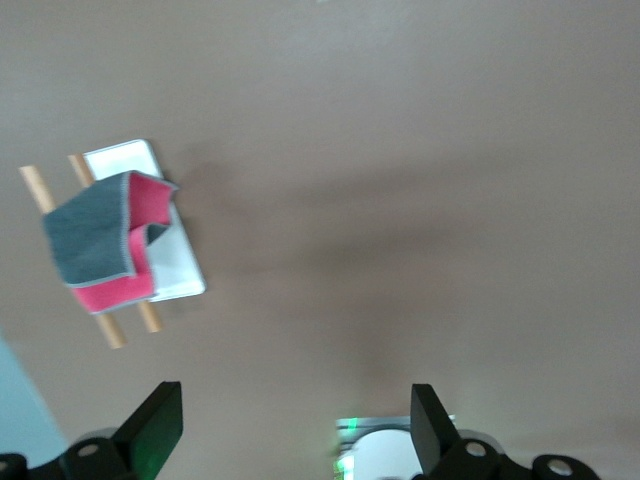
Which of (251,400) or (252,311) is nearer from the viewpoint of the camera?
(252,311)

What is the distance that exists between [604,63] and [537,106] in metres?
0.076

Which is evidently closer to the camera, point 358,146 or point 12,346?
point 358,146

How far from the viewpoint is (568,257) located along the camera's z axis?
514mm

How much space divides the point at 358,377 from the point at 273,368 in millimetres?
143

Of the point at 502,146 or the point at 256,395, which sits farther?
the point at 256,395

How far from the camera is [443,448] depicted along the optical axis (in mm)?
112

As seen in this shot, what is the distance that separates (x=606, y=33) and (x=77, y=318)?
850 mm

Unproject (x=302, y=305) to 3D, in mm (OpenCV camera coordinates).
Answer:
(-32, 94, 596)

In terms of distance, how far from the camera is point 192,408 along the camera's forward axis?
28.09 inches

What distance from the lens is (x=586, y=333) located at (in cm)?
55.3

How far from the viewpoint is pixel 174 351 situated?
2.181 ft

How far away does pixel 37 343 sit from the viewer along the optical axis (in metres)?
0.700

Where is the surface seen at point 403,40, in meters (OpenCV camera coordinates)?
(0.092, -0.234, 0.442)

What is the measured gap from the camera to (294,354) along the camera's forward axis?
0.634m

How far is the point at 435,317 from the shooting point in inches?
22.63

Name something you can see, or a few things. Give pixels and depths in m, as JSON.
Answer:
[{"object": "cloth", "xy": [98, 243], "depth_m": 0.453}, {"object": "white tray", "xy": [175, 264], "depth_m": 0.591}]

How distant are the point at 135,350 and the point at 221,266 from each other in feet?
0.813
